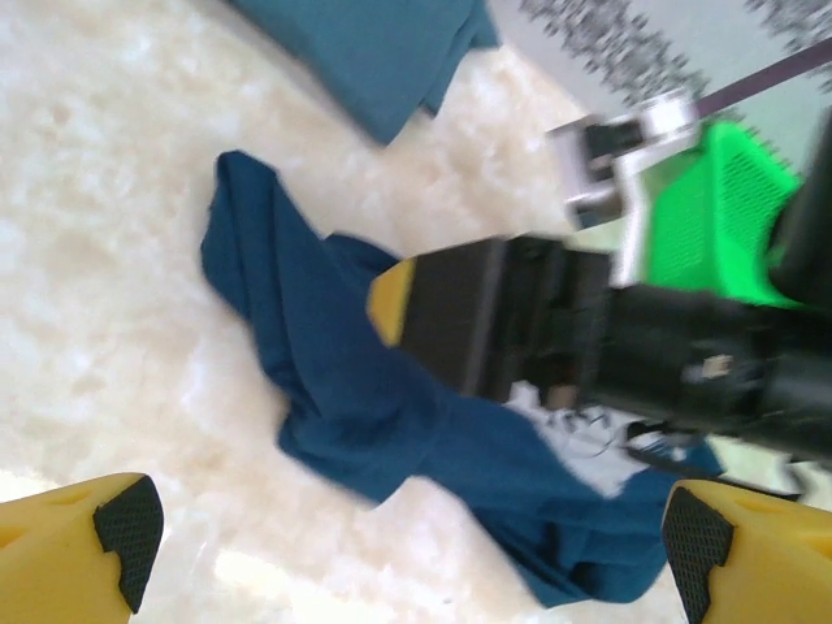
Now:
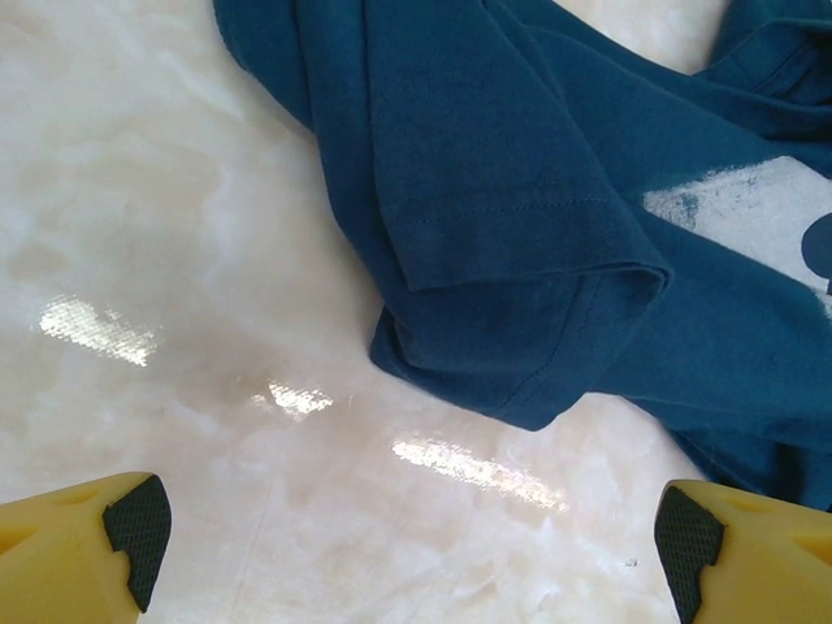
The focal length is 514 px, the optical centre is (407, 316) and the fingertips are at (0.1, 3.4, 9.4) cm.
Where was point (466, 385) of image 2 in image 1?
[331, 465]
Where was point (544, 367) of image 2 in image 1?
[379, 456]
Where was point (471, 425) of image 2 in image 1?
[337, 496]
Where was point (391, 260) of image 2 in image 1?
[294, 390]
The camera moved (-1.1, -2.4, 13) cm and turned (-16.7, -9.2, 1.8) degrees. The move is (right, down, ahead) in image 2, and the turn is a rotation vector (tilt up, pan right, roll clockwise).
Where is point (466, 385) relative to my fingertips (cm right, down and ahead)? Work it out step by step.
In image 1: (331, 465)
Lens distortion: small
Without the rotation = (331, 465) rotated by (16.7, 9.2, -1.8) degrees = (418, 311)
Parallax in y = 311 - 385 = -74 px
Pixels from centre = 311 - 316 = -5 px
Depth = (focal length · move down - pixels from centre · move ahead) / parallax = (514 · (-2.4) - (-5) · 13) / (-74) = (-1233.6 - (-65)) / (-74) = -1168.6 / (-74) = 15.8 cm
Right of the camera = (x - centre x) · depth / focal length = (466 - 407) · 15.8 / 514 = 1.8 cm
Down from the camera = (y - centre y) · depth / focal length = (385 - 316) · 15.8 / 514 = 2.1 cm
From the fingertips = (right, down, depth) - fingertips = (1.8, 2.1, 15.8) - (0.1, 3.4, 9.4) = (1.7, -1.3, 6.4) cm
If I closed now, would that point be between the fingertips? no
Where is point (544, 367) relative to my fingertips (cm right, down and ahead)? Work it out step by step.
In image 1: (379, 456)
Lens distortion: small
Without the rotation = (379, 456) rotated by (16.7, 9.2, -1.8) degrees = (464, 302)
Parallax in x = 464 - 544 = -80 px
Pixels from centre = 464 - 407 = 57 px
Depth = (focal length · move right - pixels from centre · move ahead) / parallax = (514 · (-1.1) - 57 · 13) / (-80) = (-565.4 - 741) / (-80) = -1306.4 / (-80) = 16.3 cm
Right of the camera = (x - centre x) · depth / focal length = (544 - 407) · 16.3 / 514 = 4.3 cm
Down from the camera = (y - centre y) · depth / focal length = (367 - 316) · 16.3 / 514 = 1.6 cm
From the fingertips = (right, down, depth) - fingertips = (4.3, 1.6, 16.3) - (0.1, 3.4, 9.4) = (4.2, -1.8, 6.9) cm
If I closed now, would that point be between the fingertips? no
